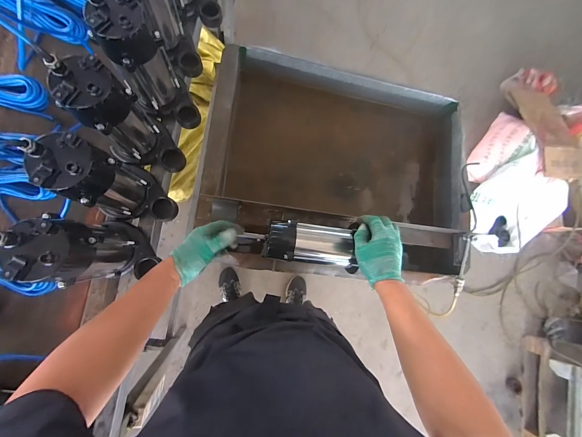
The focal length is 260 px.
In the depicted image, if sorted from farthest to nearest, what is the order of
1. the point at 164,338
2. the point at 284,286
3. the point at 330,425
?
the point at 284,286, the point at 164,338, the point at 330,425

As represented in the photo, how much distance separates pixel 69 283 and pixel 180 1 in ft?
2.113

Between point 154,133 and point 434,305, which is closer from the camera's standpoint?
point 154,133

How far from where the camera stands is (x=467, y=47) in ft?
5.510

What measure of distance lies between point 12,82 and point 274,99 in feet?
1.993

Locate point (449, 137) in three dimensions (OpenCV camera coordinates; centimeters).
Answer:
(51.4, -26.3, 83.1)

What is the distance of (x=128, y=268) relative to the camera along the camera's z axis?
1.775ft

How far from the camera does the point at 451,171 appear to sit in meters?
0.810

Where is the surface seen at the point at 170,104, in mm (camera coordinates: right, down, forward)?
(-285, -267, 606)

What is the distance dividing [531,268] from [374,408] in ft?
6.776

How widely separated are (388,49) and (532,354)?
83.89 inches

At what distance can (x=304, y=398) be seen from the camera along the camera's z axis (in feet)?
0.857

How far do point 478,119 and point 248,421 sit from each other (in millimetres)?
2302

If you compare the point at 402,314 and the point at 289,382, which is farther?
the point at 402,314

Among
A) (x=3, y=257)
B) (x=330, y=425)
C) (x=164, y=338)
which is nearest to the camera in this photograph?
(x=330, y=425)

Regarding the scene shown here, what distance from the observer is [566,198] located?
4.868 ft

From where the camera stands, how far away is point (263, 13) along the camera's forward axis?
1.586 meters

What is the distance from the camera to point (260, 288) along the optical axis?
133.1 cm

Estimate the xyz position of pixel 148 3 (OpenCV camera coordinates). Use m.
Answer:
(-0.282, -0.426, 0.508)

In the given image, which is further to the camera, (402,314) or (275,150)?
(275,150)

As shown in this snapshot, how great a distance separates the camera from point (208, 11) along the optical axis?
2.075 ft

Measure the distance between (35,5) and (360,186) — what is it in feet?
3.052

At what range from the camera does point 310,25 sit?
5.218 feet
